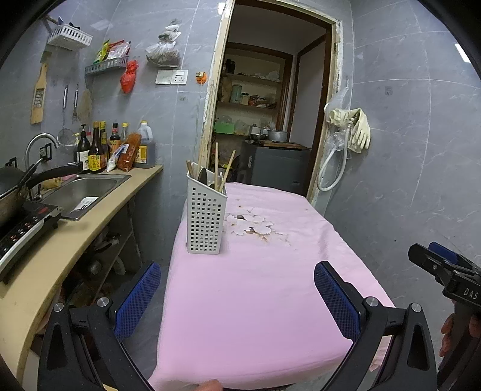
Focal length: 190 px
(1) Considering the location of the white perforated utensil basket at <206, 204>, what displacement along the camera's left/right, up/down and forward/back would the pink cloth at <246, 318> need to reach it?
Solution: left by 2.8 inches; up by 7.1 inches; forward by 3.0 inches
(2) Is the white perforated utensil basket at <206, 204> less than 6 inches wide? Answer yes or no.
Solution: yes
